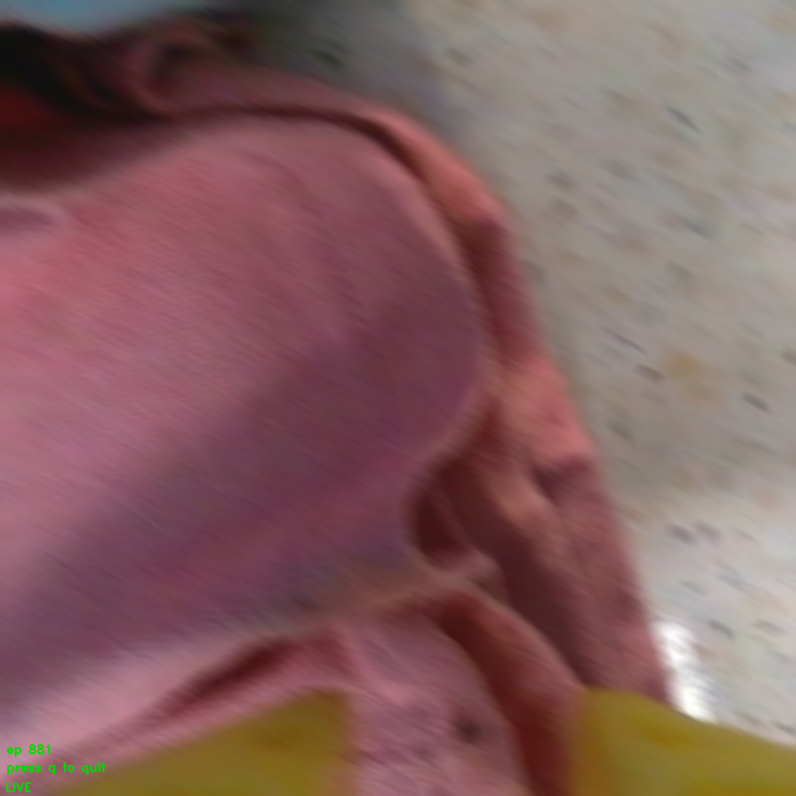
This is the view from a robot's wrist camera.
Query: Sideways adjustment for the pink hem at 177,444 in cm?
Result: 3.6 to the left
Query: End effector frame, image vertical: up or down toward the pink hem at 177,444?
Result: up
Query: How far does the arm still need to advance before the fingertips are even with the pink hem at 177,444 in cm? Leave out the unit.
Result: 3.0
